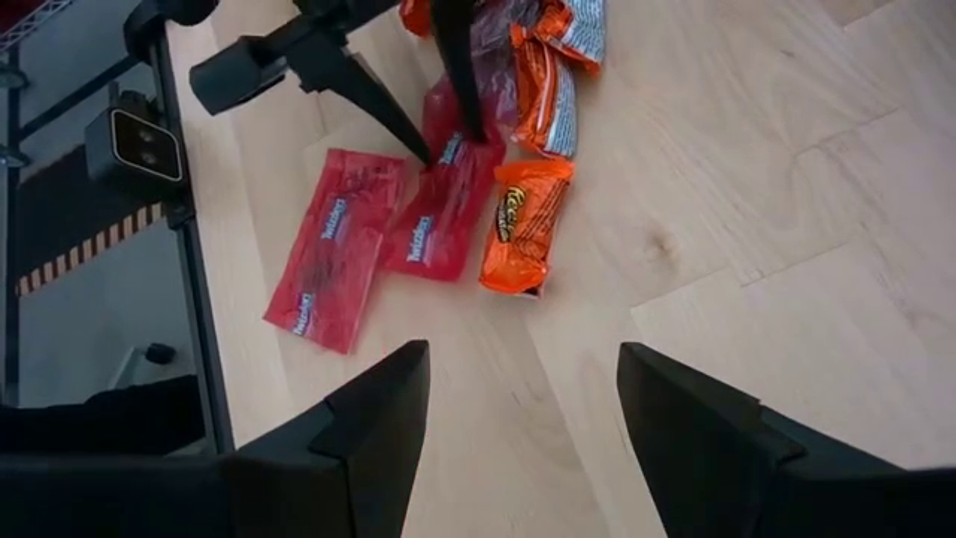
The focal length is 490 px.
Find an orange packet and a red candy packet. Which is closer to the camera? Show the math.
Orange packet: pixel (532, 180), depth ~ 23.5 cm
Red candy packet: pixel (320, 296), depth ~ 27.7 cm
Depths: 23.5 < 27.7
Answer: orange packet
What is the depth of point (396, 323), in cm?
26.2
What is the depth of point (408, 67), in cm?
29.7
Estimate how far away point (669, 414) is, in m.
0.08
